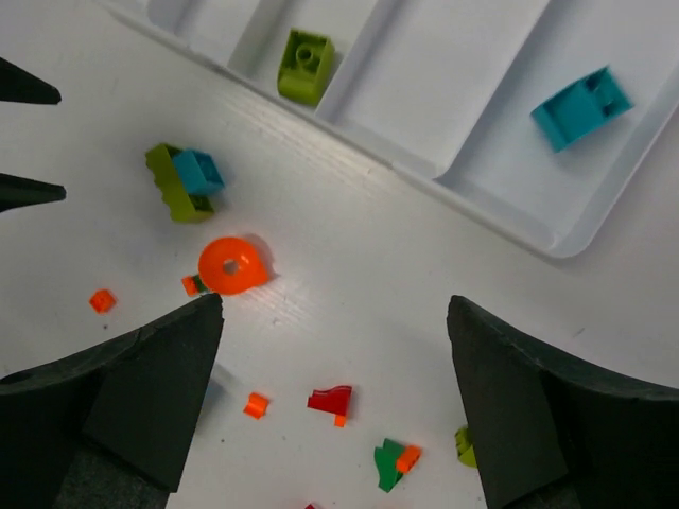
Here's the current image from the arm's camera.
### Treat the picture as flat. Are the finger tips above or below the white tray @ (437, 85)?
Below.

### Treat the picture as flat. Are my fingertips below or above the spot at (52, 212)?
Below.

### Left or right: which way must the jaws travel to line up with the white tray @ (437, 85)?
Right.

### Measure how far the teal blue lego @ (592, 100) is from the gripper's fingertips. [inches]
8.4 in.

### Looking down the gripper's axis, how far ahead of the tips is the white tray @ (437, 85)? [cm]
21.6 cm.

